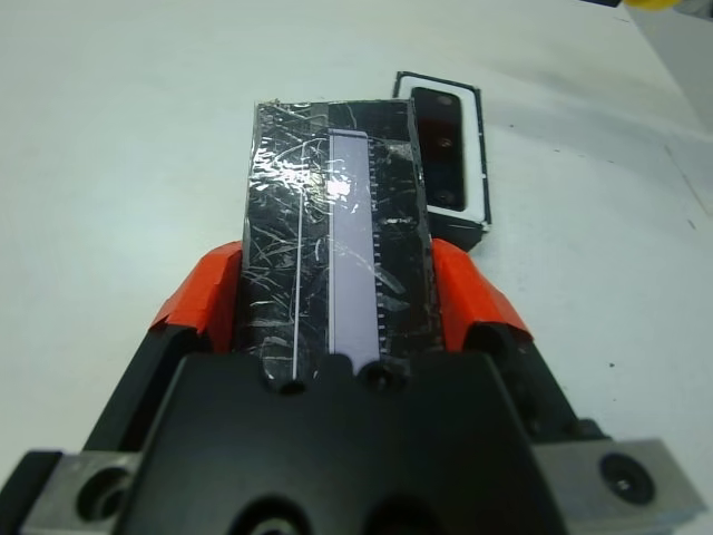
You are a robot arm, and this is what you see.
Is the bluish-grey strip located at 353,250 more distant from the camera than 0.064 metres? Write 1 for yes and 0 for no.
1
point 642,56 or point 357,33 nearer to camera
point 357,33
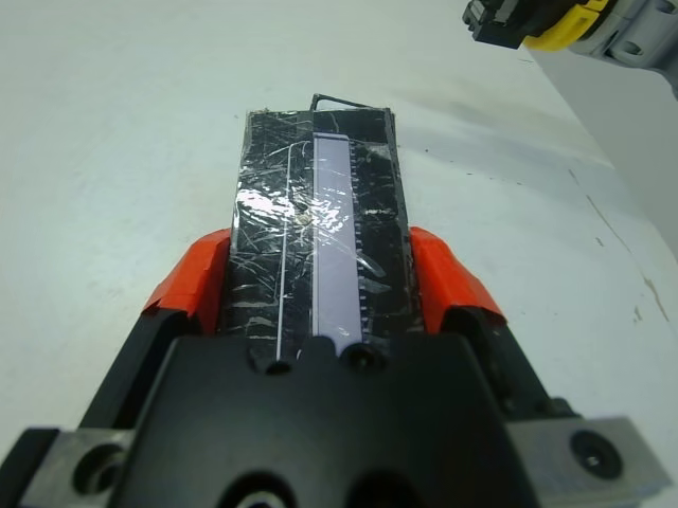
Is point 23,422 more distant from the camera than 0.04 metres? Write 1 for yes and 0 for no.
1
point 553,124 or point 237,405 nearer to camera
point 237,405
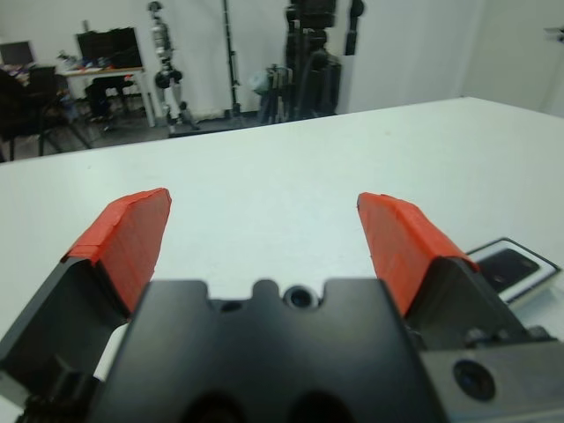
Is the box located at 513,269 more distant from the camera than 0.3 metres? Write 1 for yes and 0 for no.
0
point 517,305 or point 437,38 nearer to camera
point 517,305
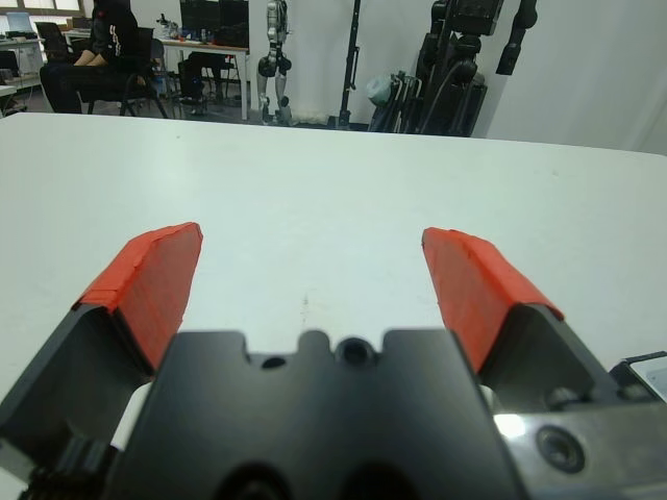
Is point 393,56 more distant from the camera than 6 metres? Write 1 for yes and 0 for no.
0
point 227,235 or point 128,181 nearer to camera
point 227,235
